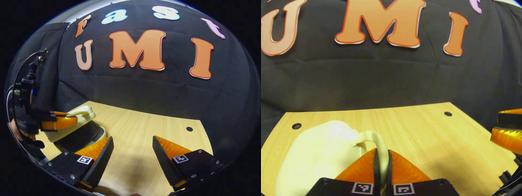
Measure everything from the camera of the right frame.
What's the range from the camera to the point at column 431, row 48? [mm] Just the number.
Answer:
539
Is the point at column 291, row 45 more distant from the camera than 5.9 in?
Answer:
yes
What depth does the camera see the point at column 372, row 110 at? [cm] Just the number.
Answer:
68.9
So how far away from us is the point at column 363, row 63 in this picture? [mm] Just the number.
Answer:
518
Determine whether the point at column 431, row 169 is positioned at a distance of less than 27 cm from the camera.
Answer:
no
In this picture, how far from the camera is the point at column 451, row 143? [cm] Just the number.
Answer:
48.4
